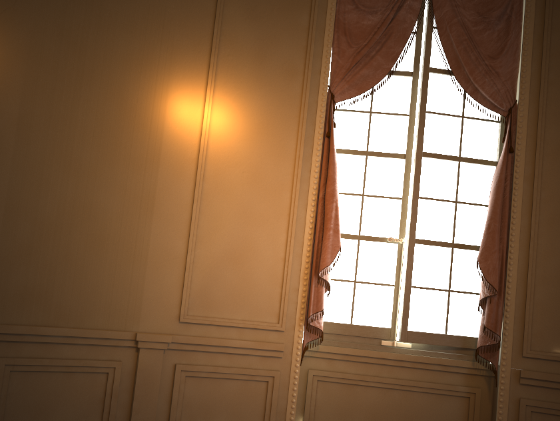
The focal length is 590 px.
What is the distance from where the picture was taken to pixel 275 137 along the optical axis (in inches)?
160

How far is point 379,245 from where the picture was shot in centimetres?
423

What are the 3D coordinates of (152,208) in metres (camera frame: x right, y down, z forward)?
(-0.81, -0.01, 3.75)

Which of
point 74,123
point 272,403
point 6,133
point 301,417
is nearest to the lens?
point 6,133

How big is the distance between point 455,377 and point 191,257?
2.00 m

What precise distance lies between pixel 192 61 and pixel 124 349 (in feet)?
6.24

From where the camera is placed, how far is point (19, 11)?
343 centimetres

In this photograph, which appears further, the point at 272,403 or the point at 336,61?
the point at 336,61

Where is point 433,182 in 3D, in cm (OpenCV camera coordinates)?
(109, -20, 418)

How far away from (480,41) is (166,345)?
2.98 metres

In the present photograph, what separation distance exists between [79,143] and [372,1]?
7.40ft

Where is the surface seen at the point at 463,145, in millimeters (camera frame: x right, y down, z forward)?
(1318, -467, 4236)

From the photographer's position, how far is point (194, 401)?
147 inches

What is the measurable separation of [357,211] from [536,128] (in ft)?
4.36

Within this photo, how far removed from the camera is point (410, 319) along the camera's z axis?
4.03m

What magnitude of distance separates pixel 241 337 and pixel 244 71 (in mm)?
1786

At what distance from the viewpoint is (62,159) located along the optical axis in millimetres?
3522

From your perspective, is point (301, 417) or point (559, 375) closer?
point (559, 375)

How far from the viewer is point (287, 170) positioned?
4.06 metres

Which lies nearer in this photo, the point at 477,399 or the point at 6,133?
the point at 6,133

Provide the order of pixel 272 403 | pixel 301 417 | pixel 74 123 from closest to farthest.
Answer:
pixel 74 123 < pixel 272 403 < pixel 301 417

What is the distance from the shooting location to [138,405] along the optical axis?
3557 mm

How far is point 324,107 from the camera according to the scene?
4.15 metres
